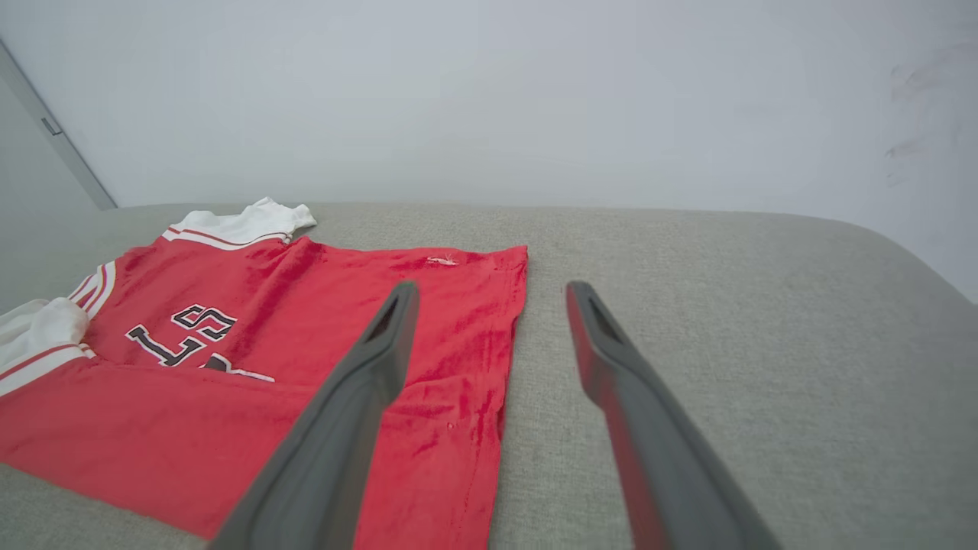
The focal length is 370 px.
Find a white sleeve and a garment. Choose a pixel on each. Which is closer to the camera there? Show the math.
White sleeve: pixel (270, 220), depth ~ 42.2 cm
Garment: pixel (150, 411), depth ~ 22.6 cm
Depths: 22.6 < 42.2
Closer to the camera: garment
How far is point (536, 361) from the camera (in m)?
0.240
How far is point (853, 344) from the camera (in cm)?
24.1
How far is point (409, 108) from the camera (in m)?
0.550
